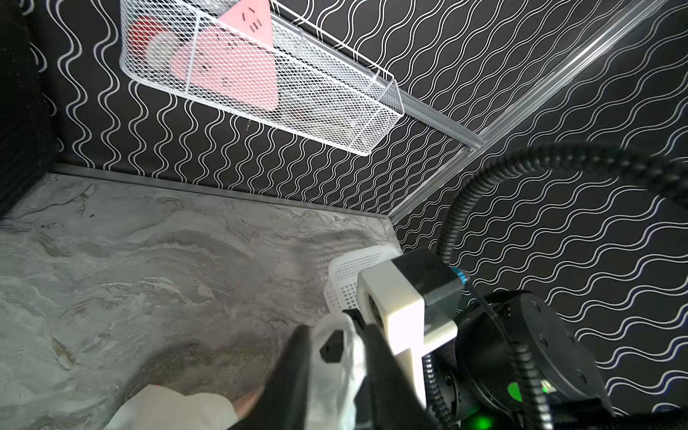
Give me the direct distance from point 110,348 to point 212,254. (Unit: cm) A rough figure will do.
20
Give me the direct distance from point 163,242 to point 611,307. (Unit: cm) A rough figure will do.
90
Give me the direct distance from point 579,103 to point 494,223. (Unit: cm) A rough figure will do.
33
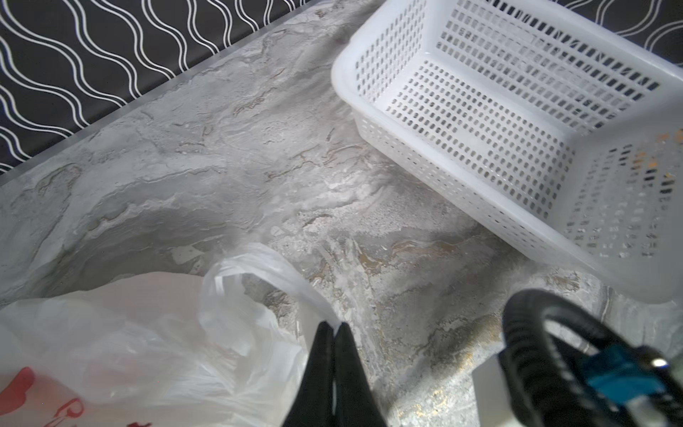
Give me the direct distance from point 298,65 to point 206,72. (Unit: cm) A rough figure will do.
14
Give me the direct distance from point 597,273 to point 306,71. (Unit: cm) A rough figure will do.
40
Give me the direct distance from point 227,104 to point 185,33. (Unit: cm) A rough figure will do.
11
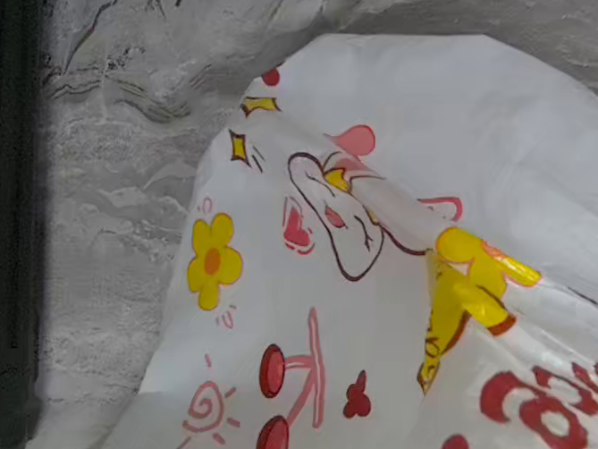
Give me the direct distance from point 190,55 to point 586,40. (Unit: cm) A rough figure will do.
24
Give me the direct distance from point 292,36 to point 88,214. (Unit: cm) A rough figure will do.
16
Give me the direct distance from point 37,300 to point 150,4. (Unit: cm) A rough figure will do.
19
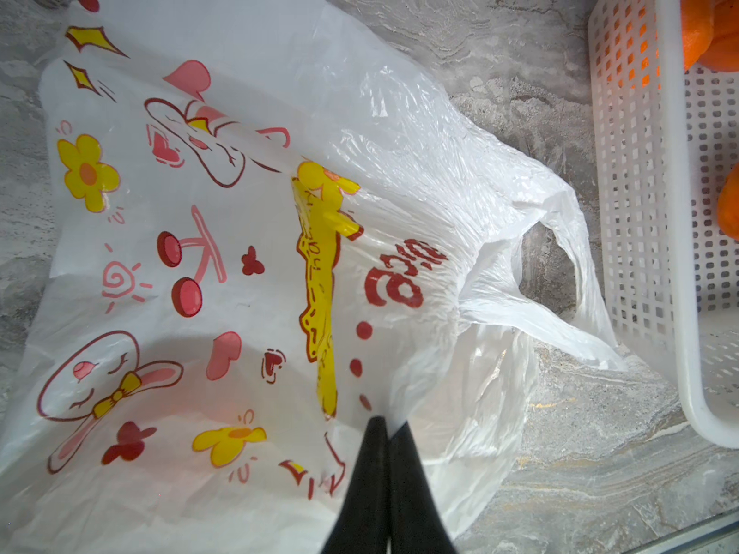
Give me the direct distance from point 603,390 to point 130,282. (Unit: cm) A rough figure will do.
39
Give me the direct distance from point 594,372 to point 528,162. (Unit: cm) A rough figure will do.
19
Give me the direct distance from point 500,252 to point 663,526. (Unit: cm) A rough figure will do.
31
